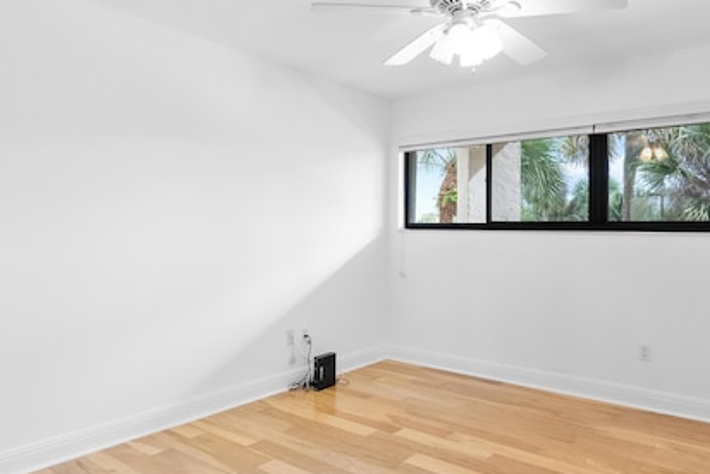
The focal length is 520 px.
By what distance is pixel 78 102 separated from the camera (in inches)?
107

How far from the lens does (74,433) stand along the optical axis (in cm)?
270

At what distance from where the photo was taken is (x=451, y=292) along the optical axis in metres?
4.09

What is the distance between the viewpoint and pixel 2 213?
2.51 metres

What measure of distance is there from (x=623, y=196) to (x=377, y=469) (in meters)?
2.33

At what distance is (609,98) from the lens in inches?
128

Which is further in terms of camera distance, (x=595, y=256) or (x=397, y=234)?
(x=397, y=234)

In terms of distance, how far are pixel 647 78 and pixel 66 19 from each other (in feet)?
10.5

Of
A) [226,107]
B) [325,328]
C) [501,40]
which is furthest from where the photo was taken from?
[325,328]

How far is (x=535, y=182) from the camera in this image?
3749 mm

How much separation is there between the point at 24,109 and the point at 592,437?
3214 millimetres

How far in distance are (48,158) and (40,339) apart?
844mm

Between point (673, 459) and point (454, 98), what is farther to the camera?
point (454, 98)

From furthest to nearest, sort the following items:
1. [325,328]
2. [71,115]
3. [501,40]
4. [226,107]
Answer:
[325,328], [226,107], [71,115], [501,40]

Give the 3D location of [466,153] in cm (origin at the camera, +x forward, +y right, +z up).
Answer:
(417, 92, 67)

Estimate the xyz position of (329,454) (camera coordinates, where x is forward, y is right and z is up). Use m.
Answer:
(2.60, -0.12, -1.08)

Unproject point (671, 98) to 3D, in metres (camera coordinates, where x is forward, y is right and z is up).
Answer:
(3.01, 1.93, 0.84)

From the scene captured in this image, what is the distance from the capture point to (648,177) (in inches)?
126

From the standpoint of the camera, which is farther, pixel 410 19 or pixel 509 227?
pixel 509 227

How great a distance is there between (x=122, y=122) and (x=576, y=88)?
277 cm

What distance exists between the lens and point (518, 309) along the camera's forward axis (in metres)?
3.69

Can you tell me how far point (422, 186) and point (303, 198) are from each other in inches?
45.9

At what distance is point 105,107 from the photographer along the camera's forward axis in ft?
9.27
